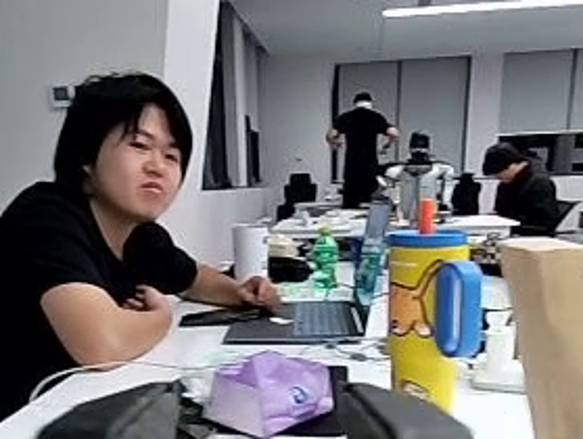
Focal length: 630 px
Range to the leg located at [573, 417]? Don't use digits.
Twenty-two centimetres
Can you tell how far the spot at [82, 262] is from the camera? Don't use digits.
Ninety-seven centimetres
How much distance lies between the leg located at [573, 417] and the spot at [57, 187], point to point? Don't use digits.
One hundred three centimetres
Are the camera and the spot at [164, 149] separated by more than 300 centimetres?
No
